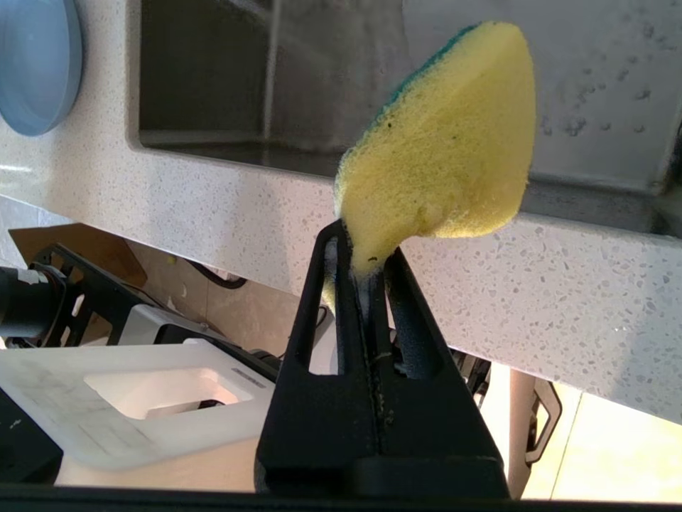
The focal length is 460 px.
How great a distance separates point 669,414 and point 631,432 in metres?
0.98

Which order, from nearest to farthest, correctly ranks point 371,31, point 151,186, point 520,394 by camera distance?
point 151,186 < point 371,31 < point 520,394

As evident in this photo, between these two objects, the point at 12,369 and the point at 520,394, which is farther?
the point at 520,394

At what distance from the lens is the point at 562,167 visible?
460mm

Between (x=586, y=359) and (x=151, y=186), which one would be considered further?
(x=151, y=186)

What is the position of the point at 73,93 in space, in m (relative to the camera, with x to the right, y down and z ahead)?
(-0.299, -0.181, 0.490)

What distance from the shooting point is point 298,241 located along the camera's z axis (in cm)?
38.3

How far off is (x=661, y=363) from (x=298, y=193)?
0.873 feet

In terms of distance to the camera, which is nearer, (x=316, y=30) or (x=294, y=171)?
(x=294, y=171)

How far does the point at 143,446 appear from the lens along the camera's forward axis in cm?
25.3

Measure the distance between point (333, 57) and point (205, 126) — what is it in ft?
0.60

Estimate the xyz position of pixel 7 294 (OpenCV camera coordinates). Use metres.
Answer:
(-0.391, 0.044, 0.509)

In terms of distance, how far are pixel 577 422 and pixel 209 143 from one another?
107.1 cm

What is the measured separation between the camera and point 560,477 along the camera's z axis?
1.16 meters

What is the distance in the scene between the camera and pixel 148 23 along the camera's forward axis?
472 mm

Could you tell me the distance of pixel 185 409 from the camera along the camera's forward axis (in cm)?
43.1

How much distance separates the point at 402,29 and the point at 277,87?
187 mm

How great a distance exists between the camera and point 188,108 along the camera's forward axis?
0.54 meters

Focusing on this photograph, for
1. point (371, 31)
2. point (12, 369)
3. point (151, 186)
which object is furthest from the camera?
point (371, 31)

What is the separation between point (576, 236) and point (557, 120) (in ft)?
0.73

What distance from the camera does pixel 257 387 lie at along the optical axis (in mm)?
424

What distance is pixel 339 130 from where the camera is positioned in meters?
0.58

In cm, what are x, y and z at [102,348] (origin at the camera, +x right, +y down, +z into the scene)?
(-19.4, 7.4, 35.9)
